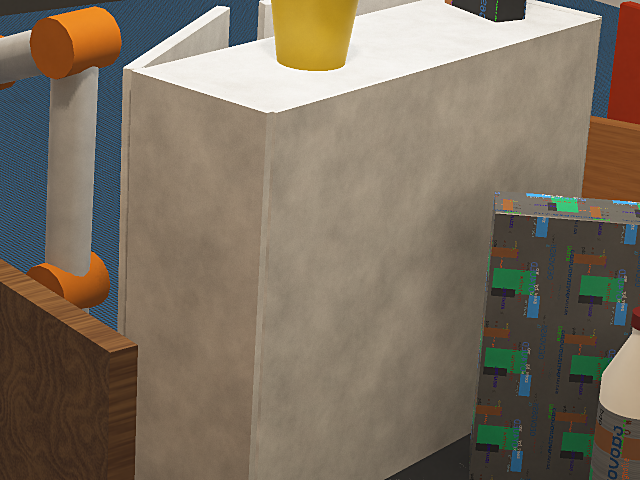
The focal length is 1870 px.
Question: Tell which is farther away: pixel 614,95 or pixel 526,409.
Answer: Pixel 614,95.

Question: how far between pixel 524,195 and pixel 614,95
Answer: 2.70 m.

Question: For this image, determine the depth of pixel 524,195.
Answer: 1.78 m.

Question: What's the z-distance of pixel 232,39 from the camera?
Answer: 6.63 m.

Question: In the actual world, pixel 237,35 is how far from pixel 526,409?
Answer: 5.00 m.

